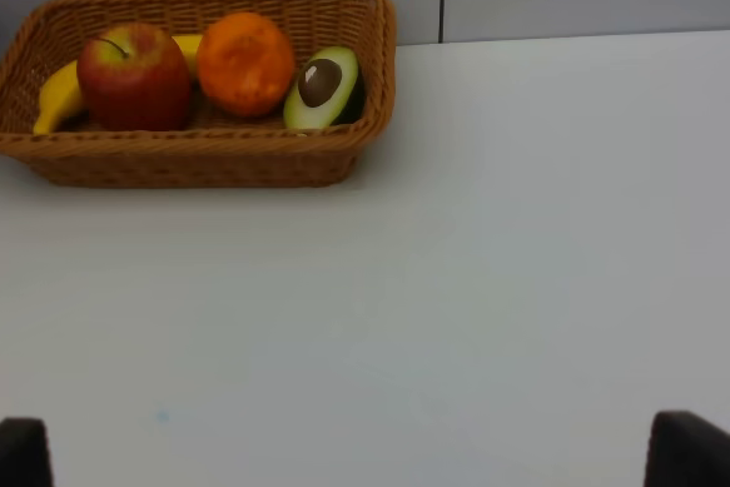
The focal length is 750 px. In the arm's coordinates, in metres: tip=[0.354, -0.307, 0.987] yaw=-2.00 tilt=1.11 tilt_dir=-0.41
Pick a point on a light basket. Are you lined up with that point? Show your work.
Light basket: pixel (180, 158)
Going straight down, the gripper lands: below the image
Offset right in the image ≈ -0.113 m
Offset up in the image ≈ 0.335 m
Image right, in the arm's axes = (cos(yaw), sin(yaw)) = (cos(-2.00), sin(-2.00)) = (-0.416, -0.909)
Image up, in the arm's axes = (-sin(yaw), cos(yaw)) = (0.909, -0.416)
Move = offset right × image right + offset up × image up = -0.113 × (-0.416, -0.909) + 0.335 × (0.909, -0.416) = (0.352, -0.037) m
Goal = tip + move = (0.354, -0.307) + (0.352, -0.037) = (0.706, -0.344) m
Length of the move = √(0.352² + (-0.037)²) = 0.354 m
Lined up (within 0.02 m)? 0.354 ≥ 0.02, so no
